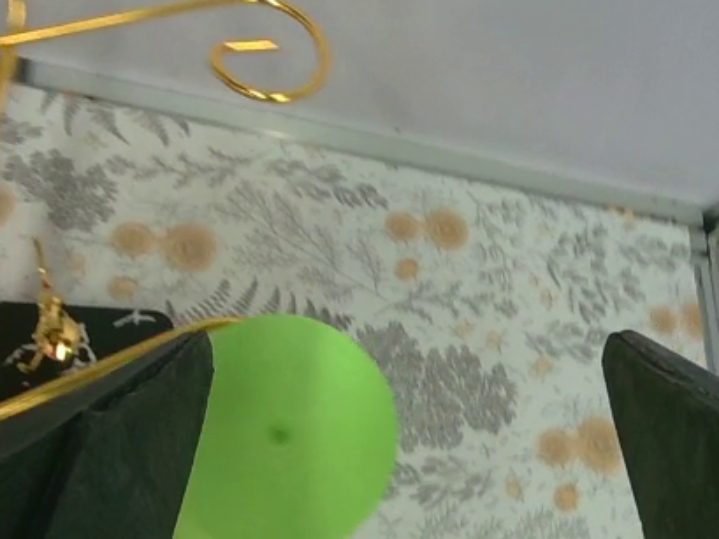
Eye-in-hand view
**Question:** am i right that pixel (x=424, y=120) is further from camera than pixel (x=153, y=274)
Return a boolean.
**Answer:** True

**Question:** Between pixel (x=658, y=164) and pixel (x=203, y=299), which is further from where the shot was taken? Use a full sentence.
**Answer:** Of pixel (x=203, y=299) and pixel (x=658, y=164), the more remote from the camera is pixel (x=658, y=164).

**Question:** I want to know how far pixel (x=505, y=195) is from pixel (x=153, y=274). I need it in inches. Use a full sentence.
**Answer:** Measured in 3D, the distance from pixel (x=505, y=195) to pixel (x=153, y=274) is 12.4 inches.

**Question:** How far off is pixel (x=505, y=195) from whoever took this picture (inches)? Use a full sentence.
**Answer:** From the lens, pixel (x=505, y=195) is about 24.8 inches away.

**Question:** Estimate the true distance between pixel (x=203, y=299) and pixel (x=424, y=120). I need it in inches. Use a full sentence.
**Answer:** The vector from pixel (x=203, y=299) to pixel (x=424, y=120) has a length of 9.8 inches.

